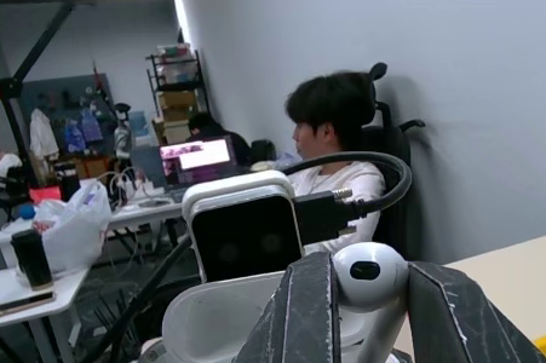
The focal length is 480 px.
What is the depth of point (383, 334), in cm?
11.1
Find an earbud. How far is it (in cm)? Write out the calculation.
Position in the image: (371, 270)
Edge pixels: (366, 242), (378, 307)
Size in the image = sqrt((378 - 366)^2 + (307 - 242)^2) = 66 px
Physical size: about 1.4 cm
Distance = focal length * physical size / size in the image = 480 * 1.4 / 66 = 10.2 cm
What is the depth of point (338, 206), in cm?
20.9
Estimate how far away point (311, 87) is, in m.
1.322
